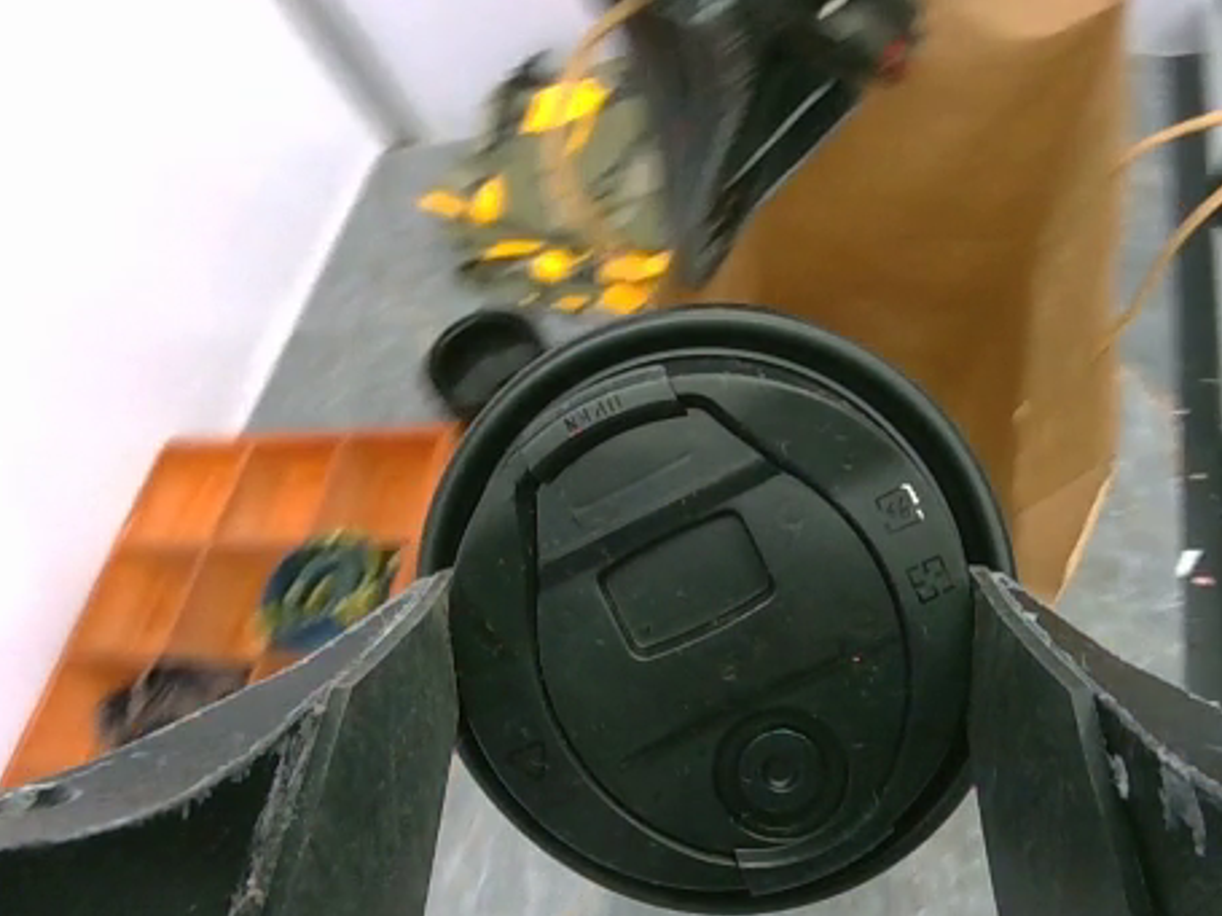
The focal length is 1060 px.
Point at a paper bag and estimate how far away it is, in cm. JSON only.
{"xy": [981, 221], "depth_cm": 44.8}
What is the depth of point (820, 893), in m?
0.147
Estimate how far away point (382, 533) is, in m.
0.740
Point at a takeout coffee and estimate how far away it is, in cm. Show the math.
Location: (713, 600)
Edges: (646, 899), (768, 313)
Size in the image = √((768 - 646)² + (899 - 313)²) = 599 px
Real size ≈ 8.3 cm
Depth = focal length · real size / size in the image = 1060 · 8.3 / 599 = 14.7 cm
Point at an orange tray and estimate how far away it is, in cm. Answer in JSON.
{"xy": [178, 519], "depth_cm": 78.4}
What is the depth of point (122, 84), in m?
0.774
